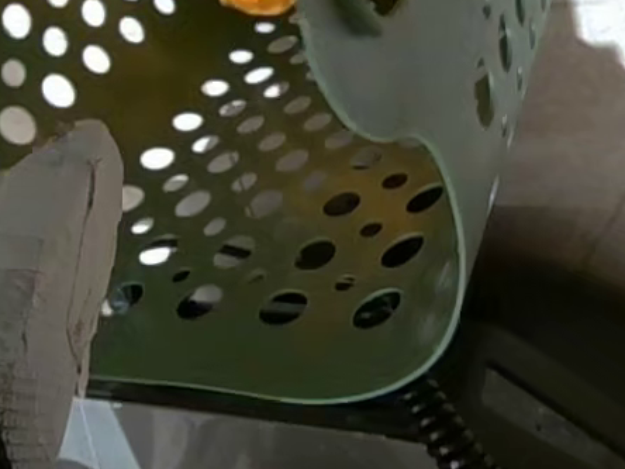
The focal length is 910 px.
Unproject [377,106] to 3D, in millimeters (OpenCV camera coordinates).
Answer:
(14, -27, 186)

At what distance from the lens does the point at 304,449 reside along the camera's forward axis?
1.472 ft

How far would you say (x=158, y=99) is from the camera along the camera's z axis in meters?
0.48

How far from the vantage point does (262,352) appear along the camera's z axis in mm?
332

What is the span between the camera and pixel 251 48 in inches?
20.01

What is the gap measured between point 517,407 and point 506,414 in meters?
0.01

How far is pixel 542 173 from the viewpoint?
569mm

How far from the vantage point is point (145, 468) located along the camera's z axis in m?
0.52

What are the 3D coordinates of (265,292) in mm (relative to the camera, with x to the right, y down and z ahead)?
(-17, 21, 358)

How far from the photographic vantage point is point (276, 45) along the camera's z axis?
1.676 ft

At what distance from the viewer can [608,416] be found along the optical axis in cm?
46.0

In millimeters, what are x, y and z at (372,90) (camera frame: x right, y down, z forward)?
(13, -30, 185)

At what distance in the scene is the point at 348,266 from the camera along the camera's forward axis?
0.35m

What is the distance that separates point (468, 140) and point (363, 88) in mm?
71

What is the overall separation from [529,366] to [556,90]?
0.17m
